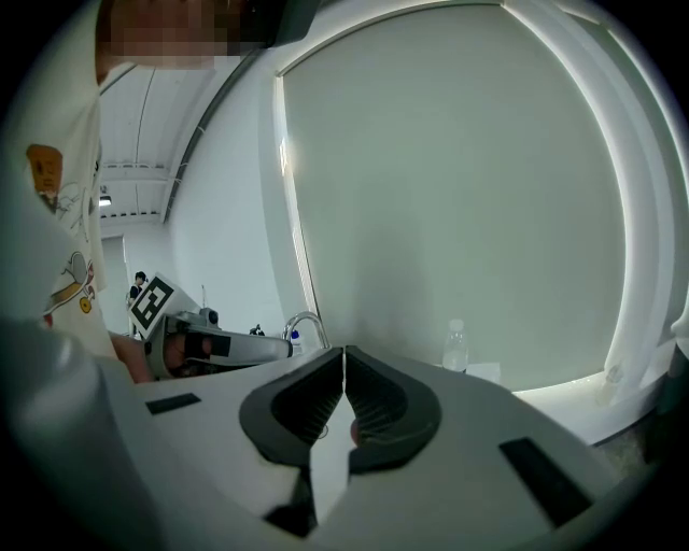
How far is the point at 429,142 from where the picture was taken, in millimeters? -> 445 mm.
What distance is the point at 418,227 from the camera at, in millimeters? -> 532 mm.
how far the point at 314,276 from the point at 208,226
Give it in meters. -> 0.935 m.
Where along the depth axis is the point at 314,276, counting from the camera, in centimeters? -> 80.3 cm.
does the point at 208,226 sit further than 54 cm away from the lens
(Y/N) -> Y.
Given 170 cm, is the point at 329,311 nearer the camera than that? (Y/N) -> Y.
